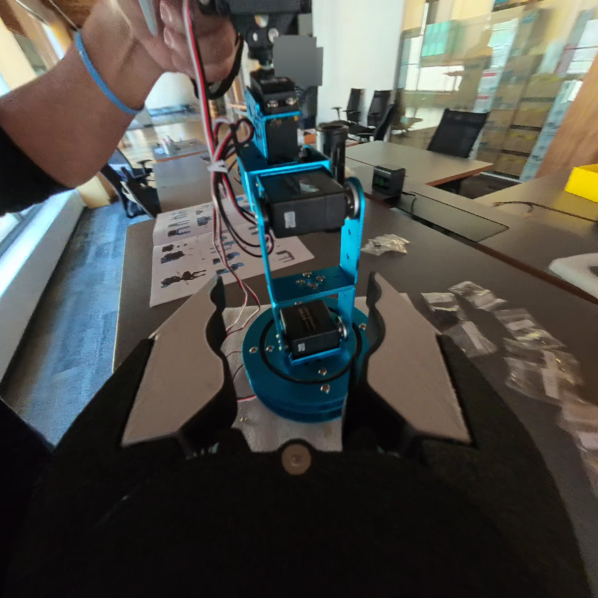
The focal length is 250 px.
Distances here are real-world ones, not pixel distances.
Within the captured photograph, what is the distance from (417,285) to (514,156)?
441.1 cm

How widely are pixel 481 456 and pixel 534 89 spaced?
472.1 centimetres

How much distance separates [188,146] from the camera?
3.75 m

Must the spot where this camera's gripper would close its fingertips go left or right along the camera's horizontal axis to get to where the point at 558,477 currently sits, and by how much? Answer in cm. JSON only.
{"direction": "right", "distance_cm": 20.1}

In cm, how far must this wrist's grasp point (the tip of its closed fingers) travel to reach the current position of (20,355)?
261.3

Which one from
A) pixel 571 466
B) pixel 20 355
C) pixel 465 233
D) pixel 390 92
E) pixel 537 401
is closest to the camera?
pixel 571 466

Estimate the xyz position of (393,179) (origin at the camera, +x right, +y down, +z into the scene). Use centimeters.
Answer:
(23.1, -29.3, 61.5)

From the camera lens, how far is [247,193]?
0.563ft

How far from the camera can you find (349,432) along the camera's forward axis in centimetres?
21.2

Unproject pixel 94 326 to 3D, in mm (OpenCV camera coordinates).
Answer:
(-1593, 212, 1954)

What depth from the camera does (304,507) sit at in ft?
0.15

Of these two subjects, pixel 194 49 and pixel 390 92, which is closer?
pixel 194 49

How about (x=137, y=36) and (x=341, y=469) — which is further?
(x=137, y=36)

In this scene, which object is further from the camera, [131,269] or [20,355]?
[20,355]

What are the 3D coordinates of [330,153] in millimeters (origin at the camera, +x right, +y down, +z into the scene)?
(54, -250, 431)

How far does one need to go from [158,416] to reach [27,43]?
5878 mm

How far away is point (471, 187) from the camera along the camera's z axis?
3401 millimetres

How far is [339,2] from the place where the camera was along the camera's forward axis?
15.615 ft

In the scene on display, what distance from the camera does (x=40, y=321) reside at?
204.6 centimetres

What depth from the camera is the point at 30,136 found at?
259 mm

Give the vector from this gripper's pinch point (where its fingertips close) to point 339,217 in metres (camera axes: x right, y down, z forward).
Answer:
(0.021, -0.027, -0.023)

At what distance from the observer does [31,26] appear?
3850 millimetres

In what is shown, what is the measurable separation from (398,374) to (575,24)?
4701mm

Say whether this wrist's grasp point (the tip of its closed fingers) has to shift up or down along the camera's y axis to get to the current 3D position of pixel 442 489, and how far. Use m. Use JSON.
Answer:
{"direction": "down", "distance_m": 0.051}

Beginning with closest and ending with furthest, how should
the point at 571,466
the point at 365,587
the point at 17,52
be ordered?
the point at 365,587, the point at 571,466, the point at 17,52

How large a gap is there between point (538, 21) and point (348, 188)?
4.79 meters

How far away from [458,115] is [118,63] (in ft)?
8.94
